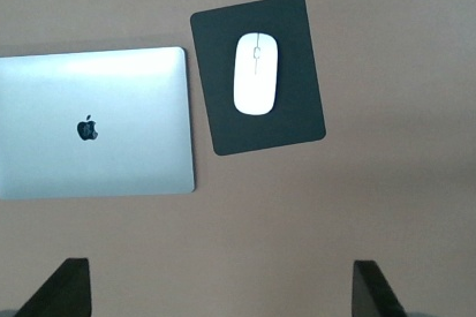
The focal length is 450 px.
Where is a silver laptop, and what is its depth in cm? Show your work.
Location: (92, 123)
Edge pixels: (82, 53), (91, 196)
Size in pixels = sqrt((91 - 82)^2 + (196 - 53)^2) = 143 px
Real size ≈ 21.0 cm
Distance = focal length * real size / size in pixels = 450 * 21.0 / 143 = 66.1 cm
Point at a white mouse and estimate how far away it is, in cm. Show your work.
Location: (257, 52)
Edge pixels: (253, 114), (257, 33)
Size in pixels = sqrt((257 - 253)^2 + (114 - 33)^2) = 81 px
Real size ≈ 11.4 cm
Distance = focal length * real size / size in pixels = 450 * 11.4 / 81 = 63.3 cm
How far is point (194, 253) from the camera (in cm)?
67.4
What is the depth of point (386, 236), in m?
0.659
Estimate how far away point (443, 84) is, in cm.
62.9
